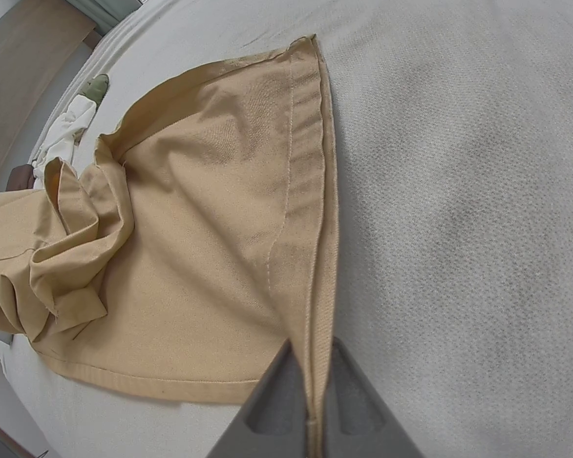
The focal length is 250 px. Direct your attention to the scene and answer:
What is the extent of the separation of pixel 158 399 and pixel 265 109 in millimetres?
191

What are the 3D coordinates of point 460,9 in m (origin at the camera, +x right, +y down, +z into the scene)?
(0.122, -0.155, 0.115)

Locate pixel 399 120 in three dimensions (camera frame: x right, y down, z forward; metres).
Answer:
(0.057, -0.055, 0.114)

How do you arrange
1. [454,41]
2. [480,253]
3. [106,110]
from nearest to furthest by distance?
[480,253] → [454,41] → [106,110]

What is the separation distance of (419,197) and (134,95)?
0.397 meters

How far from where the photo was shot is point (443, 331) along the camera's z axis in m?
0.083

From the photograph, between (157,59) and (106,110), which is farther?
(106,110)

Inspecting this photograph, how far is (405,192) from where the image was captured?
0.104 metres

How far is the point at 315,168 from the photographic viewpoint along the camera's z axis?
0.378 ft

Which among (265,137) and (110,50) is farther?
(110,50)

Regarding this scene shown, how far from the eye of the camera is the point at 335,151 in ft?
0.382

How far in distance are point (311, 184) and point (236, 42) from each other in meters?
0.220

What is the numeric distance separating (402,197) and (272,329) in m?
0.082

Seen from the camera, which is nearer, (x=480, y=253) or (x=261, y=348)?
(x=480, y=253)

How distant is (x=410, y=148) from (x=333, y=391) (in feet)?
0.346

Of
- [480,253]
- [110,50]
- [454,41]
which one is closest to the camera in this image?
[480,253]

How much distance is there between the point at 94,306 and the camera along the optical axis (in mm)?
164

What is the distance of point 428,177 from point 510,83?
3.00 inches

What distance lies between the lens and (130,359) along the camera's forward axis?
145 millimetres

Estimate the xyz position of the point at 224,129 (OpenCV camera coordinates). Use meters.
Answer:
(-0.041, -0.063, 0.153)

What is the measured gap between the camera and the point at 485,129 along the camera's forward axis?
0.301 feet

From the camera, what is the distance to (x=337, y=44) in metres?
0.153

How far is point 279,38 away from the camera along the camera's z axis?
192 mm
